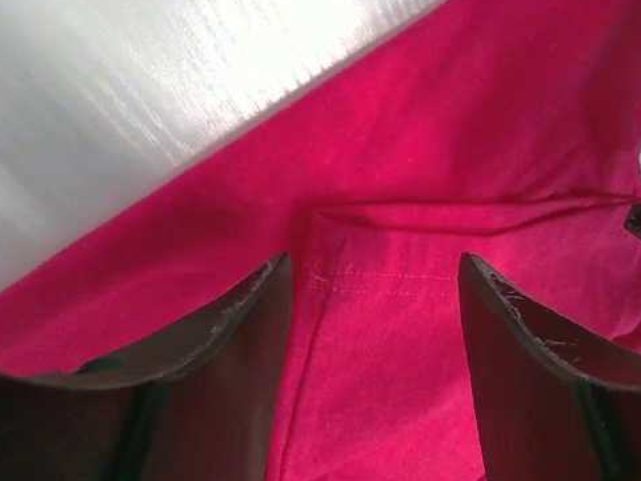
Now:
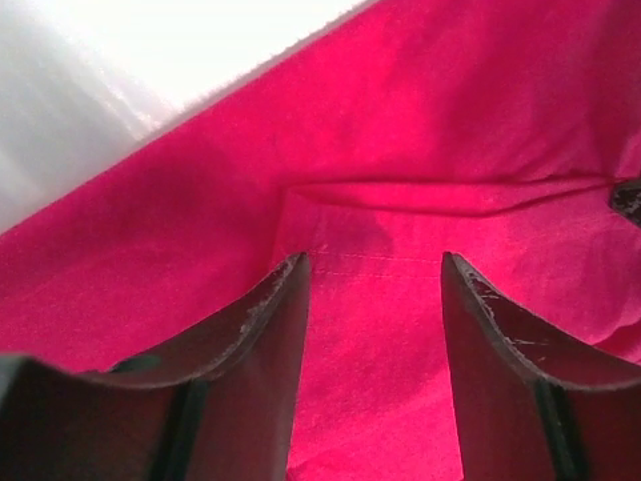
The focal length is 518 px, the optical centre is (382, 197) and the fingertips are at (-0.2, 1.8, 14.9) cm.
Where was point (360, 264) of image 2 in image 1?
[380, 282]
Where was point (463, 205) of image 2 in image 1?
[474, 224]
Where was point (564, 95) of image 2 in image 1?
[565, 120]
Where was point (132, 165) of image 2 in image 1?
[170, 192]
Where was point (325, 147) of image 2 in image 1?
[348, 171]
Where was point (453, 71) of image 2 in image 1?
[466, 98]
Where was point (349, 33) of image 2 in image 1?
[371, 64]
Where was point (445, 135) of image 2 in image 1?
[458, 158]
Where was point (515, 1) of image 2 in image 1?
[520, 34]
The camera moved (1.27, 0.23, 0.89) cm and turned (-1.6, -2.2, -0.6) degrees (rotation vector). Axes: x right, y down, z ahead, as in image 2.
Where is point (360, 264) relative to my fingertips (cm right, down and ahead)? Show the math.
Match in image 1: (380, 282)
Lens distortion: small
Without the rotation = (380, 282) rotated by (1.6, 2.2, 0.6) degrees = (399, 267)
Parallax in x = 399 - 360 = 39 px
Pixels from centre = 399 - 382 = 17 px
Depth = (focal length × move right - pixels from centre × move ahead) / parallax = (518 × 1.27 - 17 × 0.89) / 39 = (657.86 - 15.13) / 39 = 642.73 / 39 = 16.5 cm
Right of the camera = (x - centre x) × depth / focal length = (360 - 382) × 16.5 / 518 = -0.7 cm
Down from the camera = (y - centre y) × depth / focal length = (264 - 197) × 16.5 / 518 = 2.1 cm
From the fingertips = (right, down, depth) - fingertips = (-0.7, 2.1, 16.5) - (-0.2, 1.8, 14.9) = (-0.5, 0.3, 1.6) cm
Is that point where the fingertips would close? maybe
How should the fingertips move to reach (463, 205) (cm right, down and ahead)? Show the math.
Match in image 1: (474, 224)
Lens distortion: small
Without the rotation = (474, 224) rotated by (1.6, 2.2, 0.6) degrees = (494, 211)
Parallax in x = 494 - 463 = 31 px
Pixels from centre = 494 - 382 = 112 px
Depth = (focal length × move right - pixels from centre × move ahead) / parallax = (518 × 1.27 - 112 × 0.89) / 31 = (657.86 - 99.68) / 31 = 558.18 / 31 = 18.0 cm
Right of the camera = (x - centre x) × depth / focal length = (463 - 382) × 18.0 / 518 = 2.8 cm
Down from the camera = (y - centre y) × depth / focal length = (205 - 197) × 18.0 / 518 = 0.3 cm
From the fingertips = (right, down, depth) - fingertips = (2.8, 0.3, 18.0) - (-0.2, 1.8, 14.9) = (3.0, -1.5, 3.1) cm
Is that point where the fingertips would close? no
